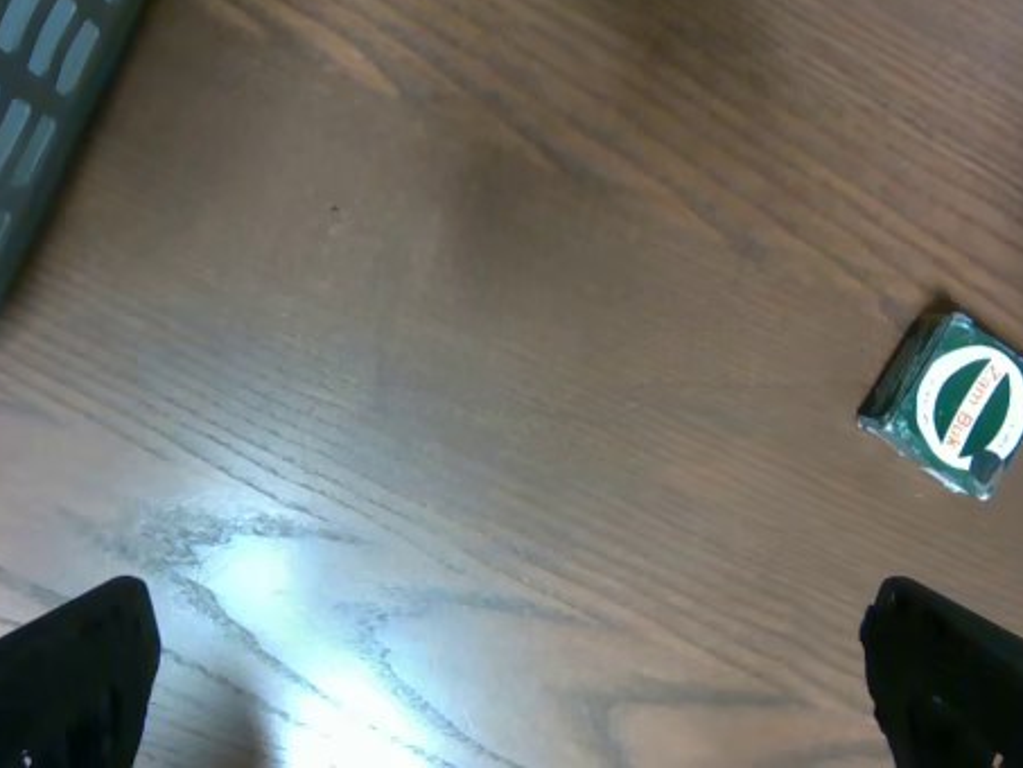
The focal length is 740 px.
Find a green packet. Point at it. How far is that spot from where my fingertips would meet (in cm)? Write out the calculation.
Where the fingertips would meet: at (496, 623), depth ≈ 9.5 cm
Green packet: at (954, 407), depth ≈ 32.6 cm
Ahead = object depth - fingertip depth = 32.6 - 9.5 = 23.1 cm
Right of the fingertips ≈ 20.3 cm
Down from the fingertips ≈ -1.4 cm
Straight-line distance = sqrt(ahead^2 + right^2 + down^2) = sqrt(23.1^2 + 20.3^2 + (-1.4)^2) = 30.8 cm
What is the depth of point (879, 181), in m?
0.345
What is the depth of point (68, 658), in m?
0.077
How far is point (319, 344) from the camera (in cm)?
31.6
